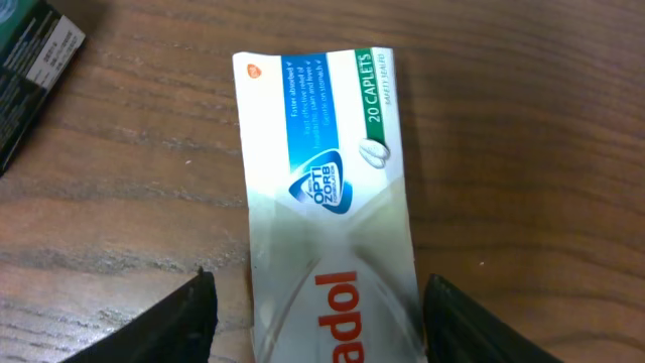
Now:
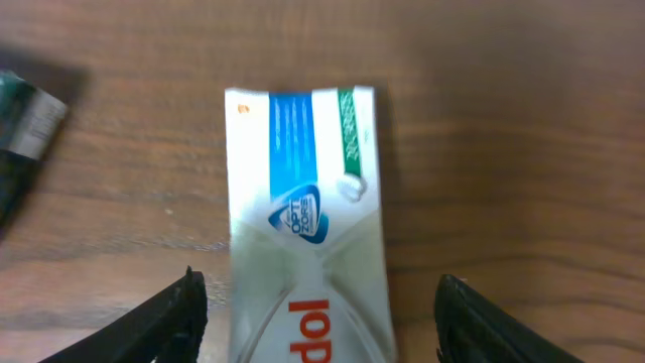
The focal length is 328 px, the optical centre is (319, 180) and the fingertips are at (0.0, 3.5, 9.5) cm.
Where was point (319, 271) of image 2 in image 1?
[345, 243]
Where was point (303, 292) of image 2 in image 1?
[329, 265]
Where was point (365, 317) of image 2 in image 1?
[394, 287]
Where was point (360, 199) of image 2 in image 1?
[384, 165]
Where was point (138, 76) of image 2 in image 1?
[166, 14]
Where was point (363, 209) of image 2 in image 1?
[387, 176]
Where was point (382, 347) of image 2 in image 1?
[411, 316]
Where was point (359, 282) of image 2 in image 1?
[386, 253]
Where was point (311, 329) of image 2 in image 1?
[340, 301]
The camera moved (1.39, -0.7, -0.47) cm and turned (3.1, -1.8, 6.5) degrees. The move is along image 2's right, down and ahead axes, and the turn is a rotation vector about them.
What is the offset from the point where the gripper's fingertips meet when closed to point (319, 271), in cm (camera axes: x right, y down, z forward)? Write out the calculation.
Same point in image 1: (345, 243)
Lens distortion: small
Without the rotation = (345, 243) rotated by (-3.1, 1.8, -6.5) degrees = (364, 258)
Shift in x = 364 - 319 = 45 px
Pixels from centre = 364 - 319 = 45 px
Depth = (focal length * move right - pixels from centre * move ahead) / shift = (328 * 1.39 - 45 * (-0.47)) / 45 = (455.92 - (-21.15)) / 45 = 477.07 / 45 = 10.6 cm
Right of the camera = (x - centre x) * depth / focal length = (319 - 319) * 10.6 / 328 = 0.0 cm
Down from the camera = (y - centre y) * depth / focal length = (271 - 180) * 10.6 / 328 = 2.9 cm
From the fingertips = (right, down, depth) - fingertips = (0.0, 2.9, 10.6) - (0.0, 3.5, 9.5) = (0.0, -0.6, 1.1) cm
Between the fingers? maybe
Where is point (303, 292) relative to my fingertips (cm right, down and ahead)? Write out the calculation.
Same point in image 1: (329, 265)
Lens distortion: small
Without the rotation = (329, 265) rotated by (-3.1, 1.8, -6.5) degrees = (350, 282)
Shift in x = 350 - 303 = 47 px
Pixels from centre = 350 - 319 = 31 px
Depth = (focal length * move right - pixels from centre * move ahead) / shift = (328 * 1.39 - 31 * (-0.47)) / 47 = (455.92 - (-14.57)) / 47 = 470.49 / 47 = 10.0 cm
Right of the camera = (x - centre x) * depth / focal length = (303 - 319) * 10.0 / 328 = -0.5 cm
Down from the camera = (y - centre y) * depth / focal length = (292 - 180) * 10.0 / 328 = 3.4 cm
From the fingertips = (right, down, depth) - fingertips = (-0.5, 3.4, 10.0) - (0.0, 3.5, 9.5) = (-0.5, -0.1, 0.5) cm
Between the fingers? yes
